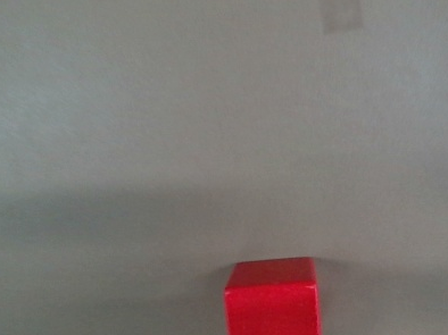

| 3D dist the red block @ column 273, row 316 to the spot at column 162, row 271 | 85 millimeters |
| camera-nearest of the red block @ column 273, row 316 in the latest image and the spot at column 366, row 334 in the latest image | the red block @ column 273, row 316 in the latest image |
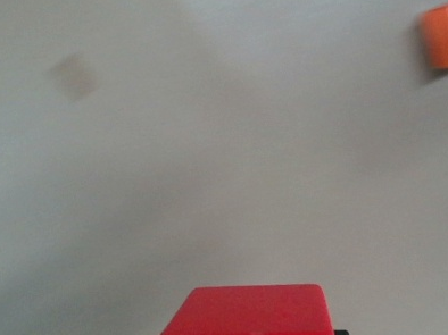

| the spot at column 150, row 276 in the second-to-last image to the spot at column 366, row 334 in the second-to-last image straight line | 142 millimeters |
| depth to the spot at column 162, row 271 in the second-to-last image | 281 millimeters |
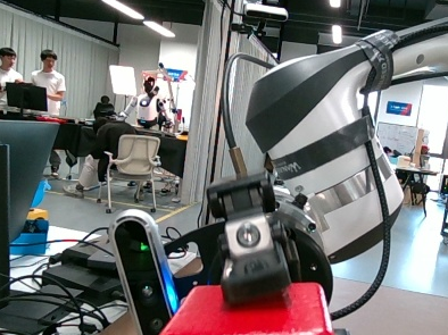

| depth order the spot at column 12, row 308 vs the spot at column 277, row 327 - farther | the spot at column 12, row 308 |
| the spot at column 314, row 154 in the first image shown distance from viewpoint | 263 millimeters |
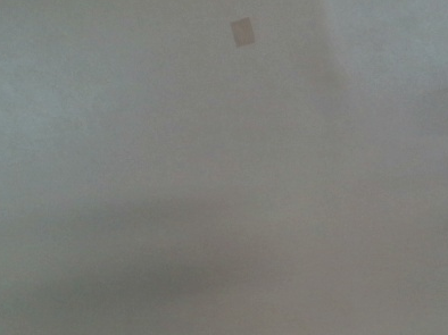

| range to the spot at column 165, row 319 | 593 millimeters |
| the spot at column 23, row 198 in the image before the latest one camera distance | 1167 millimeters |
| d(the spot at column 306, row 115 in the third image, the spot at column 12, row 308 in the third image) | 787 millimeters |
